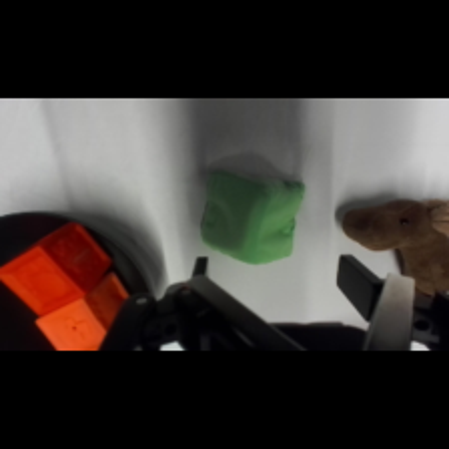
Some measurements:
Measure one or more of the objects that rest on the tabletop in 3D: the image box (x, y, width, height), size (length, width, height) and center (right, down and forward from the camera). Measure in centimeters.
- green bean bag: [202, 172, 103, 93]; [9.4, 7.8, 4.8]; [2.8, -0.5, 23.3] cm

